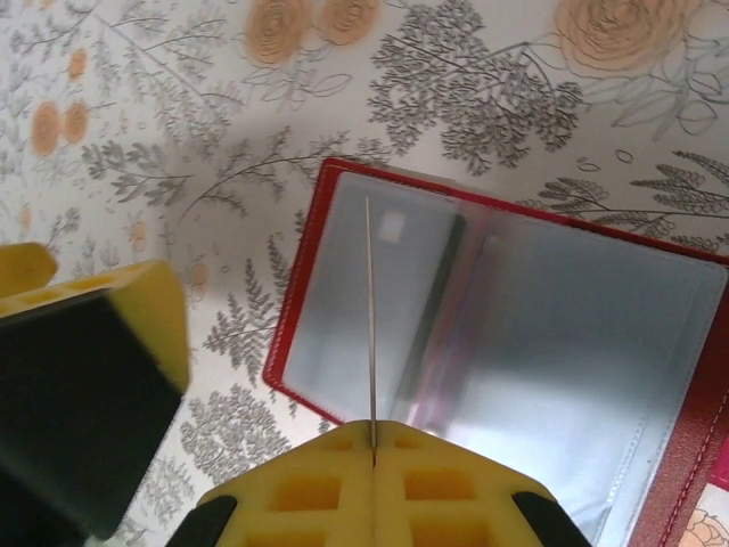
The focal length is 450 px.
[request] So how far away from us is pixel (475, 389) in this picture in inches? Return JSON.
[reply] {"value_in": 6.3}
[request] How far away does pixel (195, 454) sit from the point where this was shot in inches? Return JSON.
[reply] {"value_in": 9.2}
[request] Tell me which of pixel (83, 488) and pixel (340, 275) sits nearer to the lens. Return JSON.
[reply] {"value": "pixel (83, 488)"}
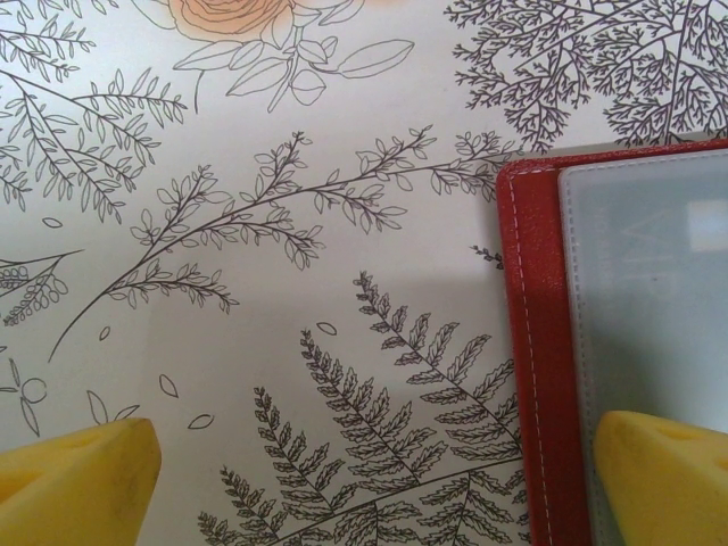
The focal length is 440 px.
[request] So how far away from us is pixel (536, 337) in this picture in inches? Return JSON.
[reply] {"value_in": 3.8}
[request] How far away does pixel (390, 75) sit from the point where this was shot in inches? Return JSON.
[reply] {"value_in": 4.5}
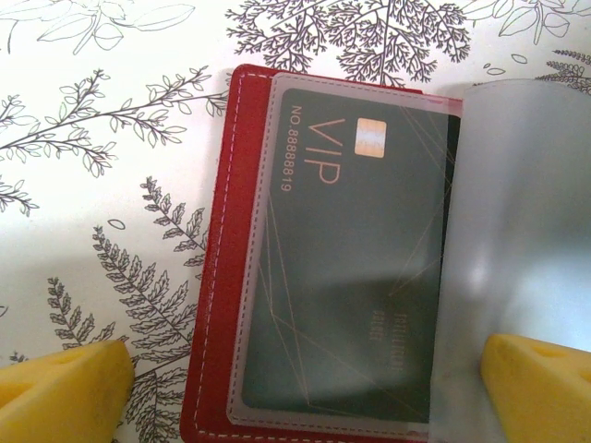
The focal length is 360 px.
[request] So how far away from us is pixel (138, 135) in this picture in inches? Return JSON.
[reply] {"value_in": 4.3}
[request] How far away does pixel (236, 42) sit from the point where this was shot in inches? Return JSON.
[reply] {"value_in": 4.6}
